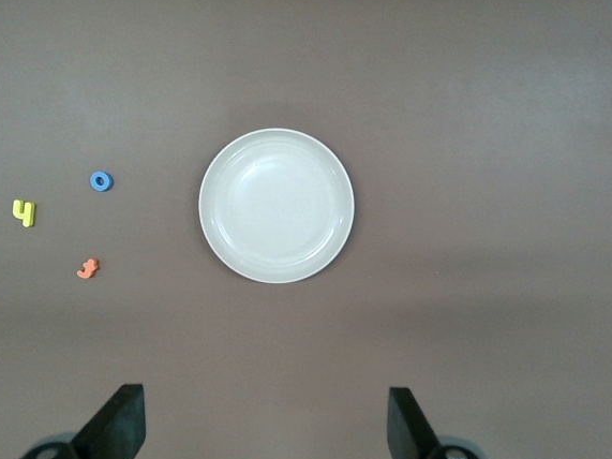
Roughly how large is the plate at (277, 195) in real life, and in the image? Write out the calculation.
Actual size ≈ 19.7 cm
Opposite edges: (198, 205), (353, 205)
Apparent size = 353 - 198 = 155 px
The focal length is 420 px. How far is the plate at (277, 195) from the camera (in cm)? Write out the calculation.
Distance = focal length * actual size / apparent size = 420 * 19.7 / 155 = 53.4 cm
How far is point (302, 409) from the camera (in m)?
0.605
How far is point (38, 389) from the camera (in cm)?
60.0
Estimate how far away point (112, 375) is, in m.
0.597
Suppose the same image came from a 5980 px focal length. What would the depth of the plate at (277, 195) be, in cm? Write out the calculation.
Distance = focal length * actual size / apparent size = 5980 * 19.7 / 155 = 760.0 cm
